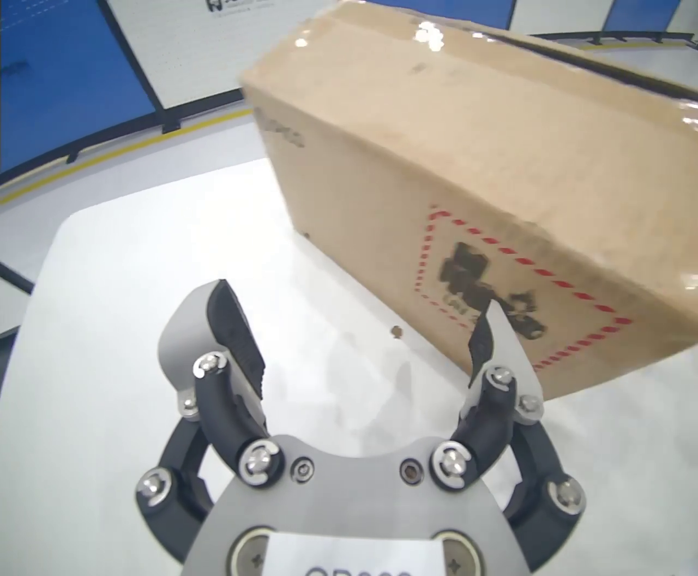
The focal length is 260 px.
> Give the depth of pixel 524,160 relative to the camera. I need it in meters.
0.114 m
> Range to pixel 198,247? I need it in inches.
13.0 in
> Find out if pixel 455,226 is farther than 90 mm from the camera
yes
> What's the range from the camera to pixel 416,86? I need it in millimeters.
149 mm
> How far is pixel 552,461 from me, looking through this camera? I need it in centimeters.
6.8 cm
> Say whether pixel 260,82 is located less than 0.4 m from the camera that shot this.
yes
